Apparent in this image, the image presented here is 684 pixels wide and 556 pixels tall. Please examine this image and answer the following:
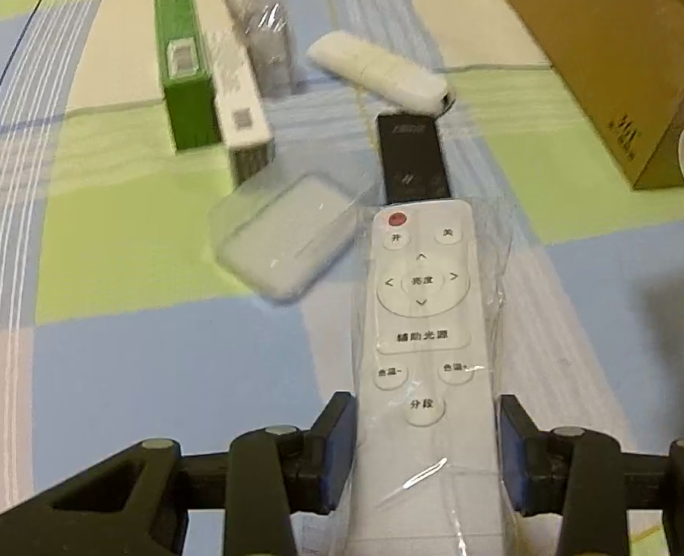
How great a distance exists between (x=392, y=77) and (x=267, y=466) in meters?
0.335

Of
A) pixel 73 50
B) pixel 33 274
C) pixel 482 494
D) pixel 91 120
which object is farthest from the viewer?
pixel 73 50

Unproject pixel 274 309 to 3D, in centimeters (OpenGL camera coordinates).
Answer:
(-3.4, -1.6, -28.7)

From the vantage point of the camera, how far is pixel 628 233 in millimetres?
327

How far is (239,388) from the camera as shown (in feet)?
0.864

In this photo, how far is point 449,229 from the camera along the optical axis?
0.627 feet

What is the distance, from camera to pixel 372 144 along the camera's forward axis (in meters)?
0.357

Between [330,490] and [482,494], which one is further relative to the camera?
[482,494]

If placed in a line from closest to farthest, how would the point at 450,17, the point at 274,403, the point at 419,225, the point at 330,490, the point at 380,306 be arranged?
the point at 330,490, the point at 380,306, the point at 419,225, the point at 274,403, the point at 450,17

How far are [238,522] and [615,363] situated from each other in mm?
258

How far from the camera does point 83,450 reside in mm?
240

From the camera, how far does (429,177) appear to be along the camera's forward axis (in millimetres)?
323

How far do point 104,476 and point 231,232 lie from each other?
0.235 meters

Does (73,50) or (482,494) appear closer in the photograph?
(482,494)

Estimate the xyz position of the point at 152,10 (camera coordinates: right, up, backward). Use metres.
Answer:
(-0.174, 0.230, -0.440)

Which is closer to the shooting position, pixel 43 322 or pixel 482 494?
pixel 482 494

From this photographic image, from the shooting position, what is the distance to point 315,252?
0.308m

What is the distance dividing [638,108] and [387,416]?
0.962 ft

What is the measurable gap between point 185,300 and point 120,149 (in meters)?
0.129

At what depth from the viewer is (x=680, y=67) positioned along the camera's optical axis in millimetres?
273

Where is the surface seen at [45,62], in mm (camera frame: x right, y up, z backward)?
(-250, 172, -398)

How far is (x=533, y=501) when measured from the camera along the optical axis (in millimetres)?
95

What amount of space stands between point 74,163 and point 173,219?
3.62 inches
